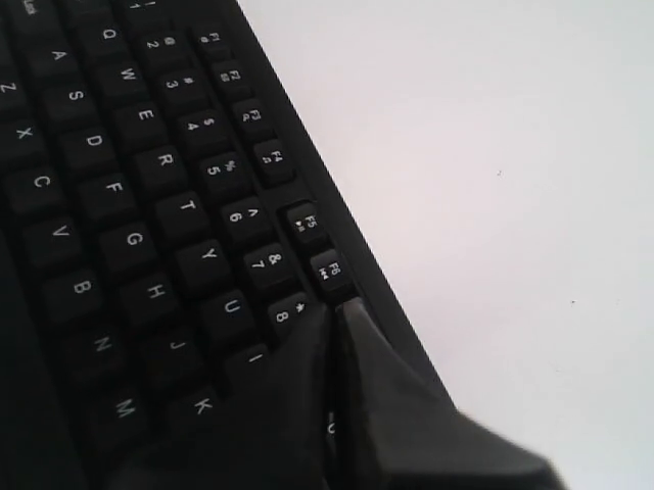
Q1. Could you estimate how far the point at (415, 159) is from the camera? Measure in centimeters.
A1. 23.6 cm

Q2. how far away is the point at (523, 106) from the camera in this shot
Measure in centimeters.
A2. 27.1 cm

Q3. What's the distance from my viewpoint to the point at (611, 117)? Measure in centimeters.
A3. 28.7 cm

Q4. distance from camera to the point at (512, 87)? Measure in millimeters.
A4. 274 mm

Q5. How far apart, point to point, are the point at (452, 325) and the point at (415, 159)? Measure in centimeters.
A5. 7.8 cm

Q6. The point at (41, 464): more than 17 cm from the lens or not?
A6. Nope

